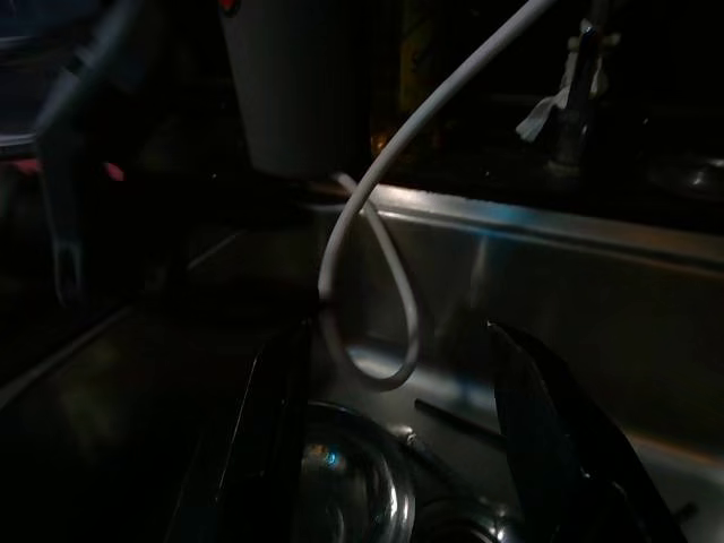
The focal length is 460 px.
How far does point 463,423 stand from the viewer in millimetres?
450

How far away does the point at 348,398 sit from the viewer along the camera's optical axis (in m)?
0.48

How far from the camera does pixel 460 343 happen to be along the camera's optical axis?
1.499 feet

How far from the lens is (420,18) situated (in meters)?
0.38

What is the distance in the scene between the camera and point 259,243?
1.385 feet

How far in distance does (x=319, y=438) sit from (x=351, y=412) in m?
0.03

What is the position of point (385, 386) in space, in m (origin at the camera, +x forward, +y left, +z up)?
(0.367, -0.018, -0.096)

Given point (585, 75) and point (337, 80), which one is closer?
point (585, 75)

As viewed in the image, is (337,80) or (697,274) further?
(337,80)

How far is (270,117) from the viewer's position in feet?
1.31

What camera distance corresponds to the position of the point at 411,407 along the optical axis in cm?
46.7

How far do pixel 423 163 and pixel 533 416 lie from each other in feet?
1.25

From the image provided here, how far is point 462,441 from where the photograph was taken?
1.442 feet

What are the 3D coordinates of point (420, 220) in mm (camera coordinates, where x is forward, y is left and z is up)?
(419, -53, 42)

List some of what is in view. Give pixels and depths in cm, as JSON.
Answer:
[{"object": "bowl", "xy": [341, 475], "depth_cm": 36.2}]

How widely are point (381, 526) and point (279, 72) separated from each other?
0.36m

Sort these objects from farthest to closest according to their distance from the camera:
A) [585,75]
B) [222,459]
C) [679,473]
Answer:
[679,473], [585,75], [222,459]

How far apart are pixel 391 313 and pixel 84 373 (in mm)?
276
